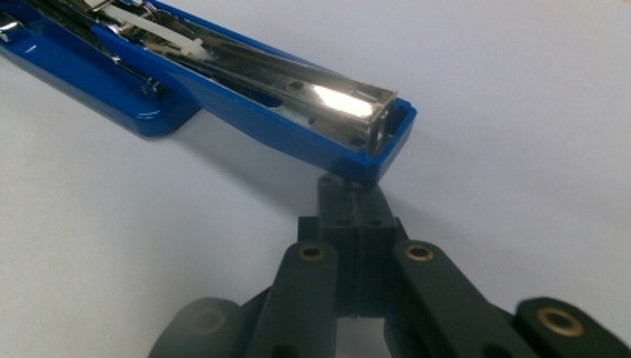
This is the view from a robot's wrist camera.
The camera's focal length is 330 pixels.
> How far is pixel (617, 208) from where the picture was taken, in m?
0.120 meters
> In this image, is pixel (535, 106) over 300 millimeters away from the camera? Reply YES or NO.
NO
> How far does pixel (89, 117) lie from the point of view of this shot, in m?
0.136 meters
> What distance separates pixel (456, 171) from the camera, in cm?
12.7 centimeters
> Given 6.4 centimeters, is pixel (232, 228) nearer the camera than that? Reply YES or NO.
NO
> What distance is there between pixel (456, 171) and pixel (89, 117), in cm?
14.8 centimeters
